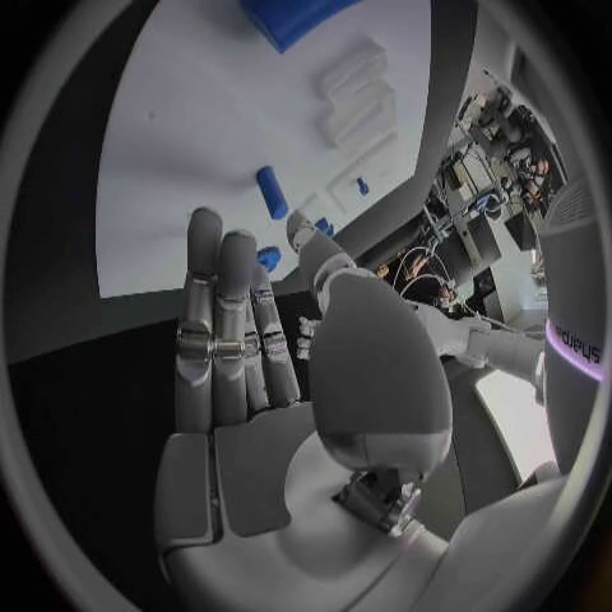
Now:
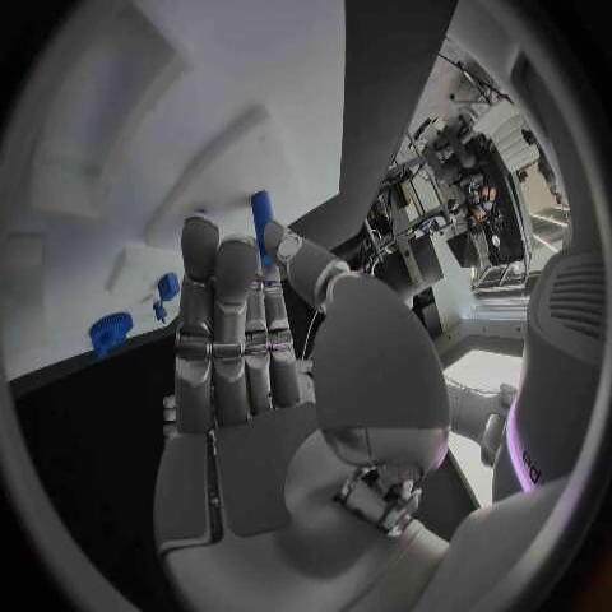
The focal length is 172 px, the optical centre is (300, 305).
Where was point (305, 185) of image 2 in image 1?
[399, 169]
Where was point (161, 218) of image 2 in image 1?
[342, 177]
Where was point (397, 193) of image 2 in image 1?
[450, 175]
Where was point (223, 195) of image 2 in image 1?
[369, 171]
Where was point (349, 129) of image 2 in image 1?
[422, 138]
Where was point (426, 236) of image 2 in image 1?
[481, 216]
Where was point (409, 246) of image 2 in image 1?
[467, 227]
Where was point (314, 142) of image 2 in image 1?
[408, 146]
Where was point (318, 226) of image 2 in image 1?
[397, 201]
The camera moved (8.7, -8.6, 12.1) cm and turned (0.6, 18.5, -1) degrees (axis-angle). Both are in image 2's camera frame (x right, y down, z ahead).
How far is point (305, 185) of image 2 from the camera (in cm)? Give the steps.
In image 1: (399, 169)
Lens distortion: too large to triangulate
Estimated depth: about 15.7 cm
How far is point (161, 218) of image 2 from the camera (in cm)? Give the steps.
In image 1: (342, 177)
Lens distortion: too large to triangulate
Estimated depth: about 8.8 cm
